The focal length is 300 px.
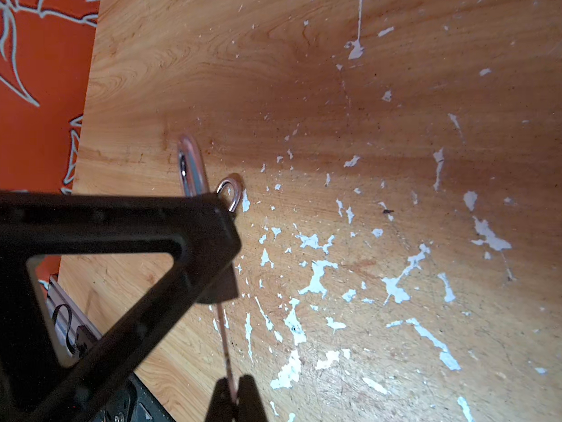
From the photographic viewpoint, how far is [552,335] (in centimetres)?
16.0

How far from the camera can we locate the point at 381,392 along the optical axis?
19.7cm

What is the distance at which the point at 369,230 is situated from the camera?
0.213 metres

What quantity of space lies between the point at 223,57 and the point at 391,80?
184 mm

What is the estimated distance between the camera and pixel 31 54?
0.520 m

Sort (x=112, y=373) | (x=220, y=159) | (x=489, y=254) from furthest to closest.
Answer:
(x=220, y=159), (x=489, y=254), (x=112, y=373)

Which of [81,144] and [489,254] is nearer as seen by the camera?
[489,254]

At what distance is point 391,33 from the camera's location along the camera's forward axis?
0.723ft

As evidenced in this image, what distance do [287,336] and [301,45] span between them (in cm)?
22.4

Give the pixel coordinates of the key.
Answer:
(226, 341)

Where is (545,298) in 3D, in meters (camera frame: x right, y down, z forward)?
(0.123, 0.039, 0.163)

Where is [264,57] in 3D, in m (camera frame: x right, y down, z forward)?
(-0.018, -0.134, 0.287)

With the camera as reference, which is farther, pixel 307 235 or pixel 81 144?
pixel 81 144

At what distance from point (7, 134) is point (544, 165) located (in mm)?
738

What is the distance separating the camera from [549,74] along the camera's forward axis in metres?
0.173

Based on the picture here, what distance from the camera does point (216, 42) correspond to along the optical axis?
1.085 ft

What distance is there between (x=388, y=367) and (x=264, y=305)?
100mm

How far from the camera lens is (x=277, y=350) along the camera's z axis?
0.242m
